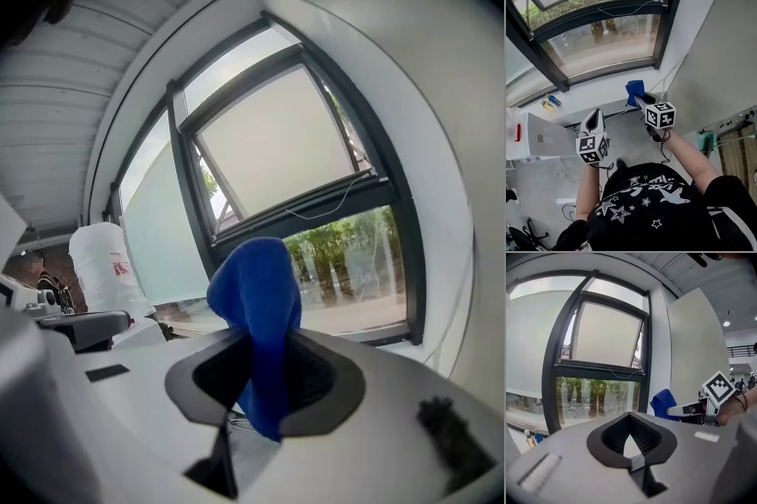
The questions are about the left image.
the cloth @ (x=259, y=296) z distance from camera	9.3 centimetres
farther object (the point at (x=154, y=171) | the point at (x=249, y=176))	the point at (x=154, y=171)
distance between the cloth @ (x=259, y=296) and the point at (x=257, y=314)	1.1 centimetres
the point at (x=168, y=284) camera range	134.2 centimetres
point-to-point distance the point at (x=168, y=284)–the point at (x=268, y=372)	151.7 centimetres
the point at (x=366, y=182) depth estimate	39.0 centimetres
